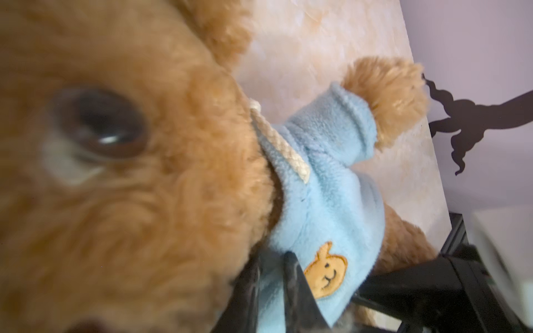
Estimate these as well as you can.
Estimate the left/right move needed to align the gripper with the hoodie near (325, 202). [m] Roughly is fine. 0.03 m right.
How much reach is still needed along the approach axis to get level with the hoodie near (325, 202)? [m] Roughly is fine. 0.02 m.
